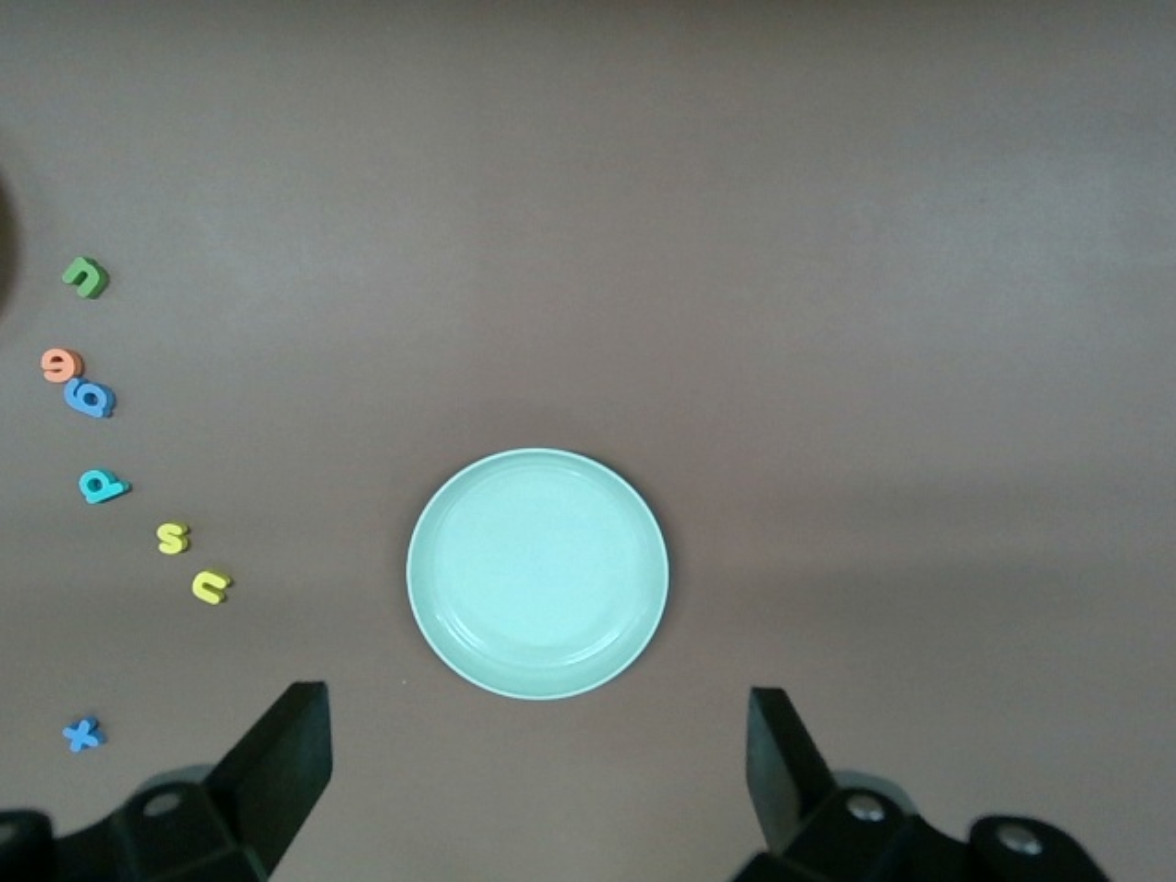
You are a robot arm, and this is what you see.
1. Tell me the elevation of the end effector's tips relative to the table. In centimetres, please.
Around 39.2cm
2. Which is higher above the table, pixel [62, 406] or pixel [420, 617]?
Pixel [420, 617]
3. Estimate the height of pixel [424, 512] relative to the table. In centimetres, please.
Around 2.7cm
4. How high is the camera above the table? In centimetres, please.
Around 54.6cm
